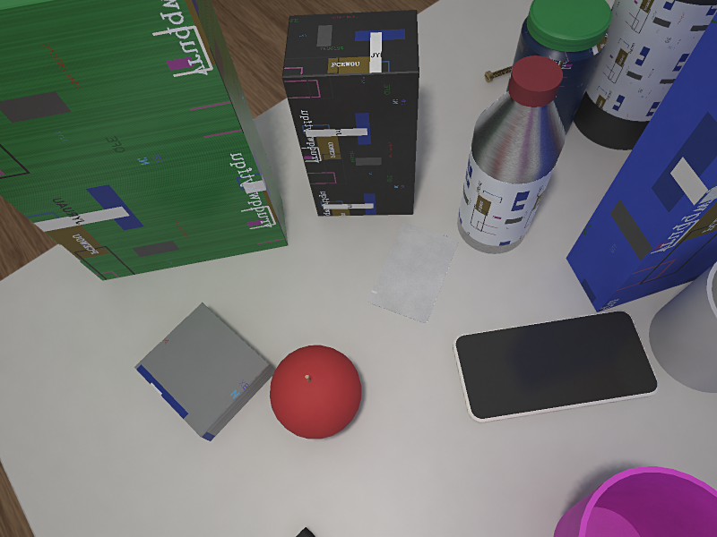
**Question:** Depth comparison between the phone @ (553,366) and the spot at (618,191): which is farther? Return JSON.
**Answer:** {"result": "phone @ (553,366)"}

**Question:** Depth comparison between the bottle @ (512,158) and the spot at (578,125): which is farther? Return JSON.
**Answer:** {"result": "spot at (578,125)"}

**Question:** Depth comparison between the box @ (205,371) and the spot at (633,470): which is farther? Return JSON.
**Answer:** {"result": "box @ (205,371)"}

**Question:** Depth comparison between the spot at (260,253) and the spot at (499,160): which is farther? Return JSON.
**Answer:** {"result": "spot at (260,253)"}

**Question:** Determine whether the spot at (374,134) is positioned at a distance of less than 0.3 meters from the camera. Return JSON.
**Answer:** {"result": false}

**Question:** What's the z-distance of the spot at (542,372) from the camera, in meters? Return JSON.
**Answer:** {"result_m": 0.404}

**Question:** Could you tell me how far apart the box @ (205,371) and the phone @ (553,366) really are, in meters? Return JSON.
**Answer:** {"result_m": 0.269}

